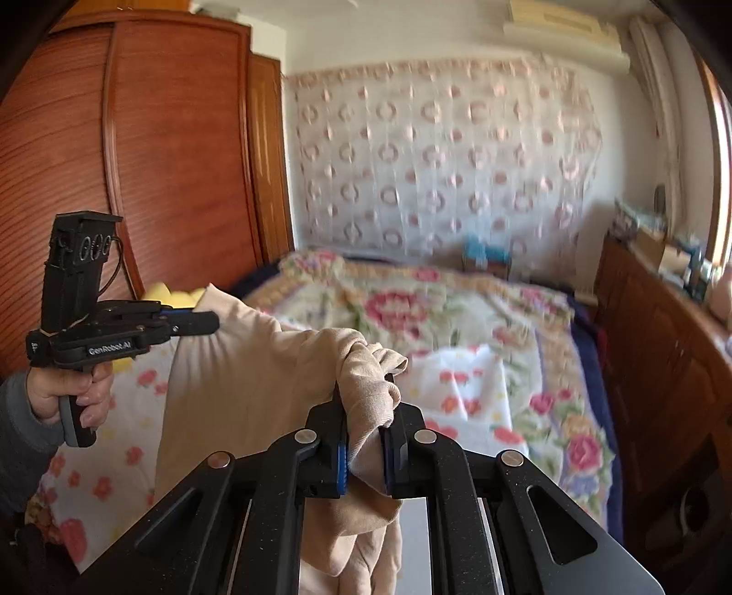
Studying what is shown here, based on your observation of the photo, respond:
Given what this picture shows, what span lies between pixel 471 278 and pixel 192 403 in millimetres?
1233

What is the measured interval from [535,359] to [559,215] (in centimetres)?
119.7

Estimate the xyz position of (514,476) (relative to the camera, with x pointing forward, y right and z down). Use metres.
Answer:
(0.055, 0.037, 0.041)

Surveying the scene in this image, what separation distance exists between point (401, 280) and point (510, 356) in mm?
601

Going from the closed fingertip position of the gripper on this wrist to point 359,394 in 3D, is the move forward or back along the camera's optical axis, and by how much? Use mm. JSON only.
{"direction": "back", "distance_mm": 40}

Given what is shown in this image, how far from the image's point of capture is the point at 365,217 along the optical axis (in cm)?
199.6

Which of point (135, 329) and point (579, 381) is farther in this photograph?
point (579, 381)

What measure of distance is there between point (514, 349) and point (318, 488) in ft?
2.92

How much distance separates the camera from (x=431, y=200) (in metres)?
1.75

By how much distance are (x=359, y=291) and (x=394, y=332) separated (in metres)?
0.32

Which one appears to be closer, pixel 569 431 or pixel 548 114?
pixel 569 431

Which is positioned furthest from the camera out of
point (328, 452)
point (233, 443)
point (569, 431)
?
point (569, 431)

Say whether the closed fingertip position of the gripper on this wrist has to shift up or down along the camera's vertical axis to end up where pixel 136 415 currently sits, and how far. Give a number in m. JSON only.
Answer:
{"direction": "down", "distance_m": 0.123}

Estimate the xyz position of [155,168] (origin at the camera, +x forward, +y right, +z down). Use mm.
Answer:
(710, -754, -520)

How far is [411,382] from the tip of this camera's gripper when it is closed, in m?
0.52

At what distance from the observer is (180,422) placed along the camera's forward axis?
155mm

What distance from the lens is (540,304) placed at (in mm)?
1019

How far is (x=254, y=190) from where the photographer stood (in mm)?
1215

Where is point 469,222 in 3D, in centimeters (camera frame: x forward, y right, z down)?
(171.0, 67.8, -59.4)

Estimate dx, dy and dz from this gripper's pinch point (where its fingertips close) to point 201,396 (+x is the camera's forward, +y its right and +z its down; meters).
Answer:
(0.032, -0.111, 0.019)

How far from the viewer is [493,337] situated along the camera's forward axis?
86.8 centimetres

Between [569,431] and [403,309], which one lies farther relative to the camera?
[403,309]

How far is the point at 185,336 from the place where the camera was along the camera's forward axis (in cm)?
18.7

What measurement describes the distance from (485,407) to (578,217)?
5.040 feet

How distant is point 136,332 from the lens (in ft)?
0.46

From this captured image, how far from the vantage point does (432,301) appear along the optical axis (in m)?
1.08

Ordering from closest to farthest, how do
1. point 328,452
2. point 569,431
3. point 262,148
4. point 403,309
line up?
point 328,452 → point 569,431 → point 403,309 → point 262,148
